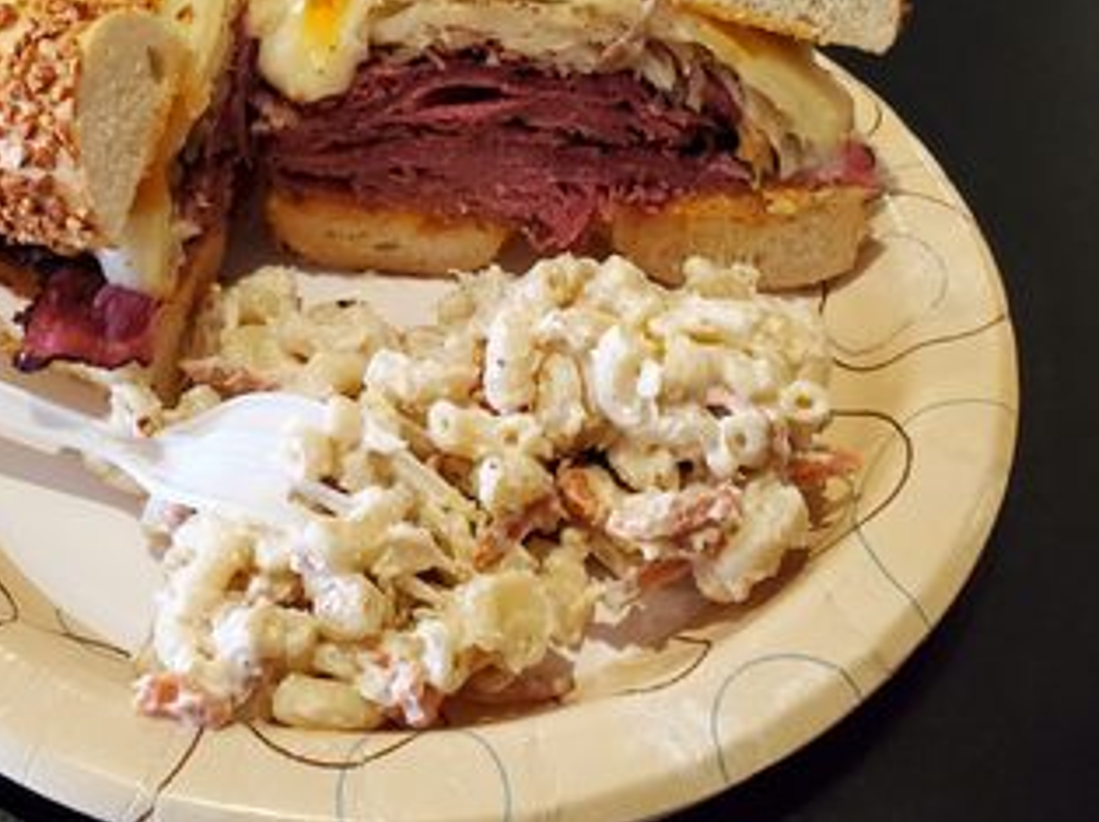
Measured along its longest side, the bagel bottom half located at x=642, y=236 is about eleven centimetres.
The distance from the camera to the bagel bottom half located at x=642, y=236 is forty centimetres.
The pastrami sandwich located at x=85, y=57 and the bagel bottom half located at x=642, y=236 sit about twelve centimetres from each other.
